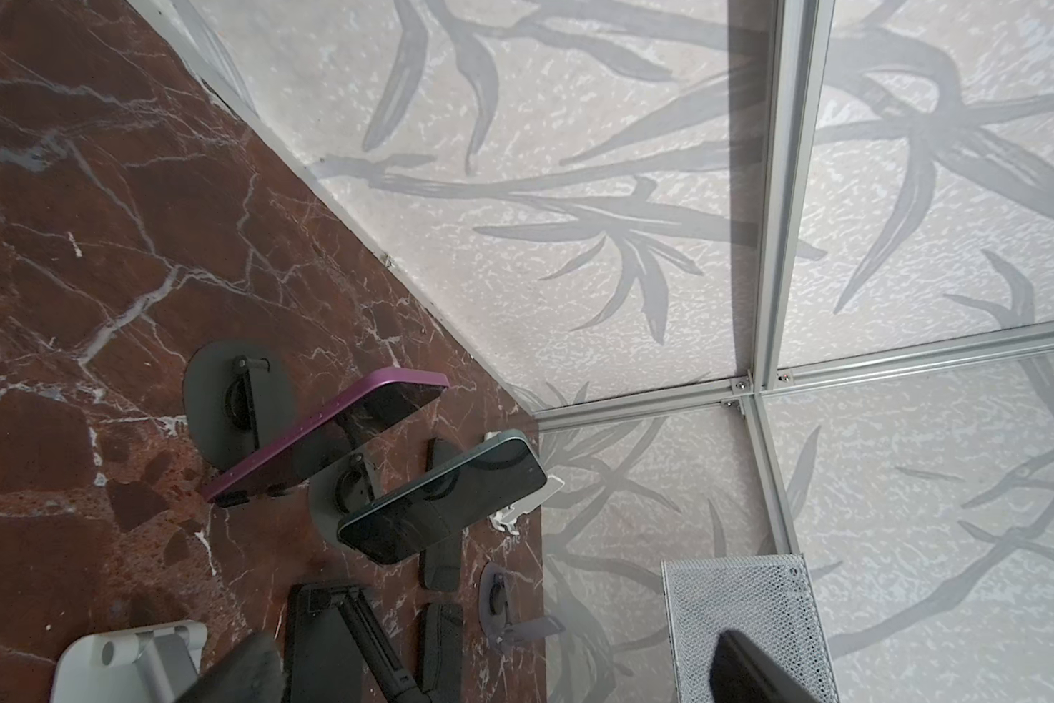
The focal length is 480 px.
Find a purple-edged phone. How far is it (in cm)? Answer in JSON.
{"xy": [391, 392], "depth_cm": 25.4}
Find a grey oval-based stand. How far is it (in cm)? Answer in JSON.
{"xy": [238, 390], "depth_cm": 31.3}
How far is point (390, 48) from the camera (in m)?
0.361
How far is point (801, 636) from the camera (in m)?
0.620
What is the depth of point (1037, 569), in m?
0.601
